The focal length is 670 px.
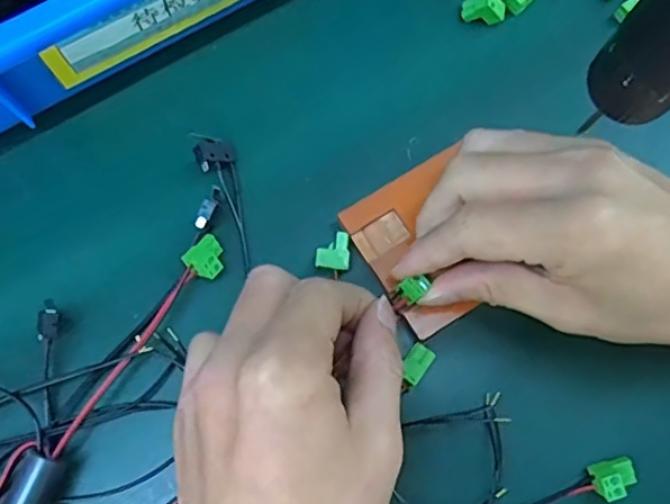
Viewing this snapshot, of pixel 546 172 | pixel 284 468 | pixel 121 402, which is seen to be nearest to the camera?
pixel 284 468

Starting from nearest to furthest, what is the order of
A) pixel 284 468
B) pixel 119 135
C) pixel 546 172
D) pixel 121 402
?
pixel 284 468
pixel 546 172
pixel 121 402
pixel 119 135

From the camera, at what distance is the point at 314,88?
0.356 metres

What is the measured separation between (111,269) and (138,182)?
0.150 feet

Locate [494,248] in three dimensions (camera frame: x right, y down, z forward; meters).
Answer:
(0.061, -0.002, 0.256)

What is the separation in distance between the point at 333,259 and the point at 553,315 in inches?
4.01

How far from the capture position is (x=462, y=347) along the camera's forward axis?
331 millimetres

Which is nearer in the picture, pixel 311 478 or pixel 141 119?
pixel 311 478

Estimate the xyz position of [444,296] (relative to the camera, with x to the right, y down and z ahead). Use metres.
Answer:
(0.048, 0.019, 0.291)

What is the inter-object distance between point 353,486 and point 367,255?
12.3cm

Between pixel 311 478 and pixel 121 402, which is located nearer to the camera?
pixel 311 478

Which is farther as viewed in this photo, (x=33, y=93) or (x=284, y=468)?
(x=33, y=93)

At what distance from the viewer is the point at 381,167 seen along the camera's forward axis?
0.349 metres

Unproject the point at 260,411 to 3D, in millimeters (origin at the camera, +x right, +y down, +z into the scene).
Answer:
(-24, 51, 214)

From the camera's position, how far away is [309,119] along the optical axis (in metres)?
0.354

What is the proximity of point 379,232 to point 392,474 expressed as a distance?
0.121 metres

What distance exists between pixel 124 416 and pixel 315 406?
0.417 feet

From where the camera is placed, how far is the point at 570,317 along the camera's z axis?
10.57 inches

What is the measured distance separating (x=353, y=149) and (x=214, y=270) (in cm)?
10.0

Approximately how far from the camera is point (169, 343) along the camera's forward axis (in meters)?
0.309

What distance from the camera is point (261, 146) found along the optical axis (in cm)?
34.8

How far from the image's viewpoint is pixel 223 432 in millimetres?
223

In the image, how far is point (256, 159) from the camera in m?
0.347
